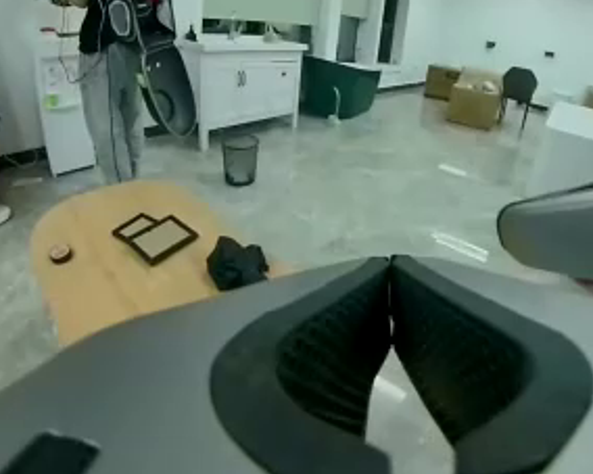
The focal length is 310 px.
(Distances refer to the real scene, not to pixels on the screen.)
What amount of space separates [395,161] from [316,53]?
1918 millimetres

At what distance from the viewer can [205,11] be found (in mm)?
2193

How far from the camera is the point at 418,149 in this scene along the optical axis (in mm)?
2467

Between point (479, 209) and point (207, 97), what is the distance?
194.4cm

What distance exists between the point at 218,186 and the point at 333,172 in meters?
0.741

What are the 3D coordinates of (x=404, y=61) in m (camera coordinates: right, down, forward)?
(1.604, -2.682, 4.174)

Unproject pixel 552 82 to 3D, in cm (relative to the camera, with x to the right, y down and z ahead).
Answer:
(395.0, -216.3, 342.1)

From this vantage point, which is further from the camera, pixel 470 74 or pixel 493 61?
pixel 493 61

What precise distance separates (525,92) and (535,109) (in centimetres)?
168.7

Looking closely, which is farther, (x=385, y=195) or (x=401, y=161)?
(x=401, y=161)

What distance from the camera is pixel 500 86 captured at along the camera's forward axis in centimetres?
278.7

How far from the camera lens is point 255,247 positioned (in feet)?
2.643

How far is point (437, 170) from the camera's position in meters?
2.163

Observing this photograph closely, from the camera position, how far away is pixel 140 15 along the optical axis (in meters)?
1.118

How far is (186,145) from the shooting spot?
2354 mm

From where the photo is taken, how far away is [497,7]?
337.0 centimetres

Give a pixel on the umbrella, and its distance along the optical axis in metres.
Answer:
(236,264), 0.751 metres

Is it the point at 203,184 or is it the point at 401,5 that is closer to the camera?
the point at 203,184
